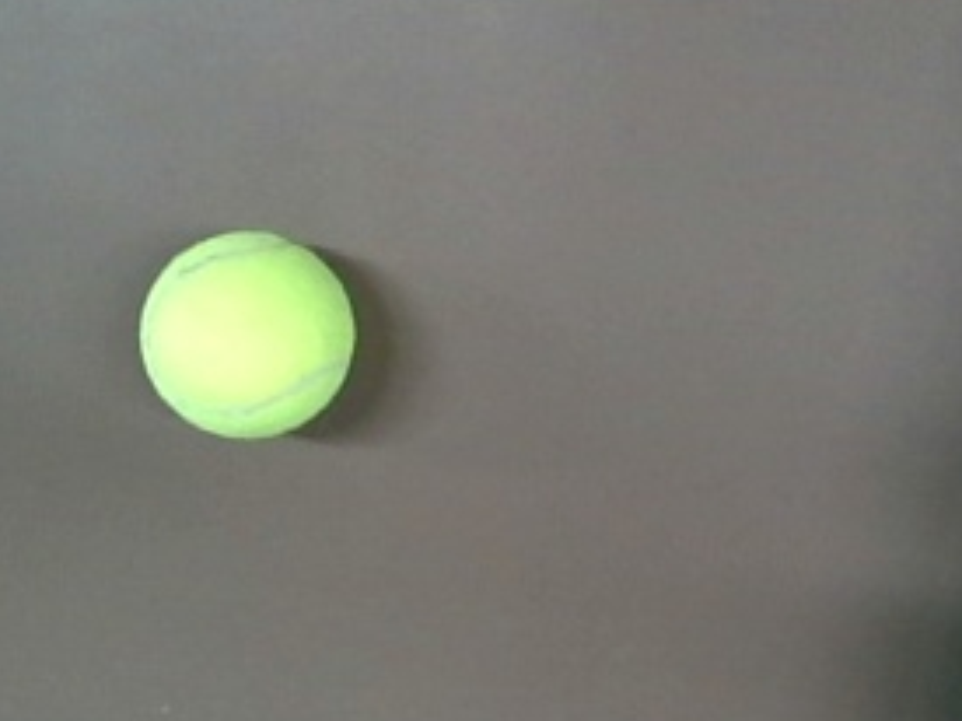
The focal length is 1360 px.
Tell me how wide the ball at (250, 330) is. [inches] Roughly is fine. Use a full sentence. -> Edge to edge, the ball at (250, 330) spans 3 in.
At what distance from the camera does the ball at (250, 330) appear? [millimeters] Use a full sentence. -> The range from the camera to the ball at (250, 330) is 415 mm.
